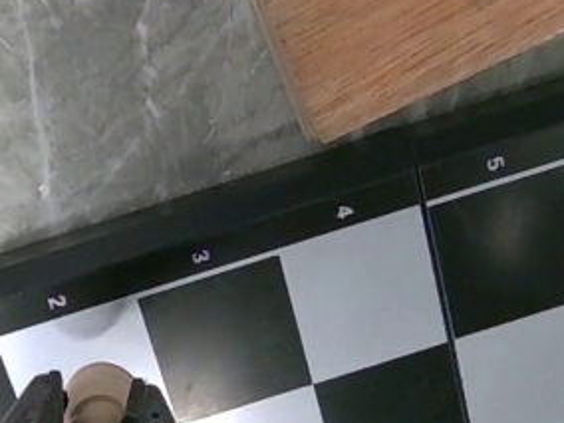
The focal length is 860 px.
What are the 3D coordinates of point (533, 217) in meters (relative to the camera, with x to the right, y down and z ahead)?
(0.053, 0.002, 0.195)

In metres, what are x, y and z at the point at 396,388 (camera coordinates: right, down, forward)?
(0.025, 0.040, 0.197)

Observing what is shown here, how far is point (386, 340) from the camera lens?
0.194 meters

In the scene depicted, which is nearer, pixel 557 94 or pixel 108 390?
pixel 108 390

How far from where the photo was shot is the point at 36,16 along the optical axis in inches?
6.99

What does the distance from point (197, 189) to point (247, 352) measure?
0.124ft

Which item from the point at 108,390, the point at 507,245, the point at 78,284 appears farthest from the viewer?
the point at 507,245

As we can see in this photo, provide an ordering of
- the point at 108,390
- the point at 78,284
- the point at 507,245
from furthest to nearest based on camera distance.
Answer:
the point at 507,245
the point at 78,284
the point at 108,390

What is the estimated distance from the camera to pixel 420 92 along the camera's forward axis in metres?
0.185

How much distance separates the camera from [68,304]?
0.176 metres

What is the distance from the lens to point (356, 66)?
0.595 feet

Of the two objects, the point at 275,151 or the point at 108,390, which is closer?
the point at 108,390

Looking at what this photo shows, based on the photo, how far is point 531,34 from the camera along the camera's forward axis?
18.8 cm

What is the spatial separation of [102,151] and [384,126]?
6.3 centimetres

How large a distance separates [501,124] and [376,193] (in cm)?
3.0

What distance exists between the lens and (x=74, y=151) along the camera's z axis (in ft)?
0.608

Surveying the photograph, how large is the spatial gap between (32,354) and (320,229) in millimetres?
67

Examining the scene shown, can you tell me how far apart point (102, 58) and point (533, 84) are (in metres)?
0.096

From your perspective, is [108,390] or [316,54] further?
[316,54]

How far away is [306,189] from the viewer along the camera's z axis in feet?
0.604

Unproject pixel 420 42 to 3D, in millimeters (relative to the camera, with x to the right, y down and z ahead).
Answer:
(27, -33, 183)

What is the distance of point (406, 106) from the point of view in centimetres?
19.8

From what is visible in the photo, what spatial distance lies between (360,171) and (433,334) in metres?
0.041
